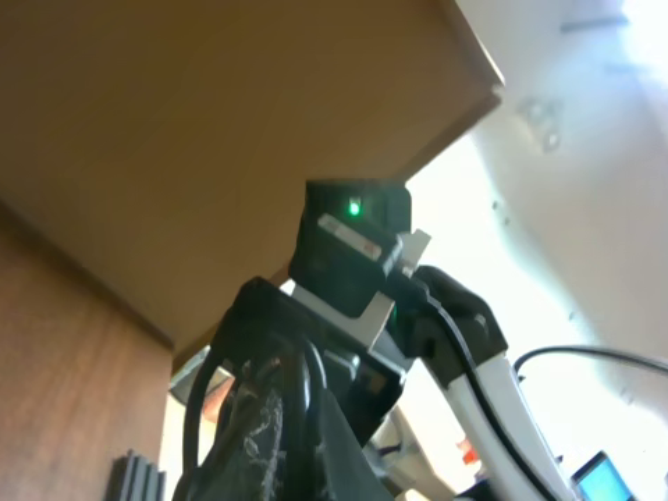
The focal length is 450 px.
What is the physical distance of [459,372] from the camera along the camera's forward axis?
0.32 meters

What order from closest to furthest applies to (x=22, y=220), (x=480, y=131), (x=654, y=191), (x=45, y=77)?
(x=45, y=77) → (x=22, y=220) → (x=480, y=131) → (x=654, y=191)

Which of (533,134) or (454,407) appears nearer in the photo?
(454,407)

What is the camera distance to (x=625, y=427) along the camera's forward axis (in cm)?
354.9

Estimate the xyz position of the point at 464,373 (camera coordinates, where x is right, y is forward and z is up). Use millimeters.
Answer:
(90, 322, -86)

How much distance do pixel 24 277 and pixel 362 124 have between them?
61.0 cm

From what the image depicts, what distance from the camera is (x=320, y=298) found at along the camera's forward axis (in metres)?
0.23

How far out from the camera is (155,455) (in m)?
0.61

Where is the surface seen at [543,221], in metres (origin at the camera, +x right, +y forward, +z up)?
(1.390, 3.097, 0.190)

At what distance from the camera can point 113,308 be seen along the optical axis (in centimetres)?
79.2

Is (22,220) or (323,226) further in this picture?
(22,220)

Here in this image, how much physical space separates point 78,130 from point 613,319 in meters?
3.67

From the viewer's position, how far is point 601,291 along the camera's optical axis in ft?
10.83

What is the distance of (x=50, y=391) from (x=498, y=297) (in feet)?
10.04

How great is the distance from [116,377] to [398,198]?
0.56 meters

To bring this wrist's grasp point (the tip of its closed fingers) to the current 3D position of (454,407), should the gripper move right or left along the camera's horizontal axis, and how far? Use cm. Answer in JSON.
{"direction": "right", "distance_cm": 9.6}

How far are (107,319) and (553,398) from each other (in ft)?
11.34

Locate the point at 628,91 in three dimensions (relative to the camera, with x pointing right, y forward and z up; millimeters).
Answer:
(1812, 2887, 984)

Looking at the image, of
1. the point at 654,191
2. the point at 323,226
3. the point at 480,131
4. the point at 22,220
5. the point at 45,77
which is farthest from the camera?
the point at 654,191

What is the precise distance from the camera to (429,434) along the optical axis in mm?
3003

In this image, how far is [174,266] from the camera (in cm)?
84.8

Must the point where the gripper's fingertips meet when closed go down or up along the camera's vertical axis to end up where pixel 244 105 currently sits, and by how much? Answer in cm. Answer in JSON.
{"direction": "up", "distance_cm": 28.7}

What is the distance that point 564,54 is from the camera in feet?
9.15

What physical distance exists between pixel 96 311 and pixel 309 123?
19.38 inches

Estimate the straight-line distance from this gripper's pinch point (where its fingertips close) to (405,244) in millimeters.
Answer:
134

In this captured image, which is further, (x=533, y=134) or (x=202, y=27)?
(x=533, y=134)

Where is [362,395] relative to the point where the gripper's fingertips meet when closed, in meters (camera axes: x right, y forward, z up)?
(0.022, 0.145, -0.043)
